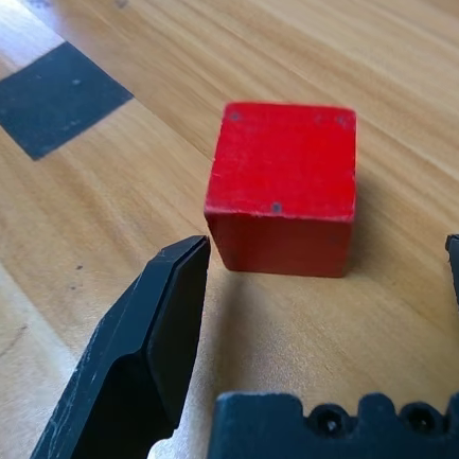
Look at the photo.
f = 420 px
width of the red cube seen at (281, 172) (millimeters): 39
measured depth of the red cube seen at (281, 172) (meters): 0.112
